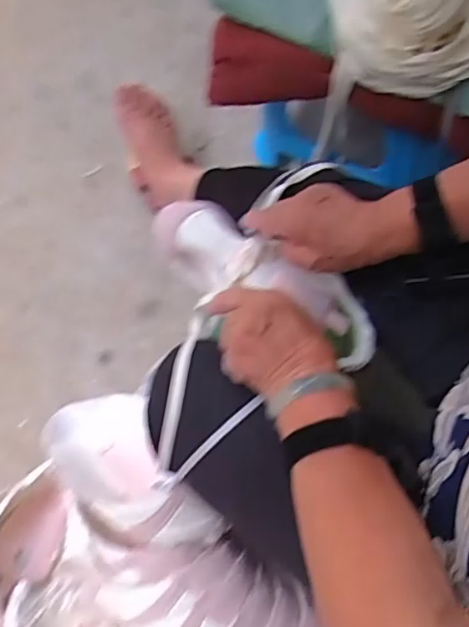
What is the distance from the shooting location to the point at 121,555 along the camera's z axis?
56.6 centimetres

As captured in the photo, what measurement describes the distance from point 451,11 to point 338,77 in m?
0.13

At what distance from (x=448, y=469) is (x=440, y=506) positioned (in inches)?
0.98

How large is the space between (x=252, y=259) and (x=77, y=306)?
1.685 ft

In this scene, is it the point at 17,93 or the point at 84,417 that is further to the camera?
the point at 17,93

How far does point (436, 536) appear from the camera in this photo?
0.37 metres

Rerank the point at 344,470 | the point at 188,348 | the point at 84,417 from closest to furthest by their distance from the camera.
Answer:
the point at 344,470 < the point at 188,348 < the point at 84,417

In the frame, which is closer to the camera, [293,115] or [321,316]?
[321,316]

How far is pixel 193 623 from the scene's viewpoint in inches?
20.82

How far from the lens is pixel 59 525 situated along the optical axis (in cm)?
80.5

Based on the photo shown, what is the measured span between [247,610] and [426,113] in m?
0.54

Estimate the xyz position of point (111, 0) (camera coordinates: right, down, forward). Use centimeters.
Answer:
(-21.7, -55.9, 103.4)

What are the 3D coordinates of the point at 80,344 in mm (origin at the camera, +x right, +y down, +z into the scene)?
(-240, 49, 918)

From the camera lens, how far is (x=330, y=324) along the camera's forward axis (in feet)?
1.67

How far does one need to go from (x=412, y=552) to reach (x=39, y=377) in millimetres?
697

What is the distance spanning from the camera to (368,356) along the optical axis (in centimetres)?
49.9

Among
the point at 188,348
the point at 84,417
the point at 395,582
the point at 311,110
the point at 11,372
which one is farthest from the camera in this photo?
the point at 11,372

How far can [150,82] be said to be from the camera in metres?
1.09

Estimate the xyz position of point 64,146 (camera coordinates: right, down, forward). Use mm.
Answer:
(-290, -287, 1007)

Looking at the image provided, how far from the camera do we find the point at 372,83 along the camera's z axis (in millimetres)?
591

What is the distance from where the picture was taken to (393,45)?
1.809 feet

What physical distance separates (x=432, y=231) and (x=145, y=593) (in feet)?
1.40

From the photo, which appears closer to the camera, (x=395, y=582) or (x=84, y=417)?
(x=395, y=582)
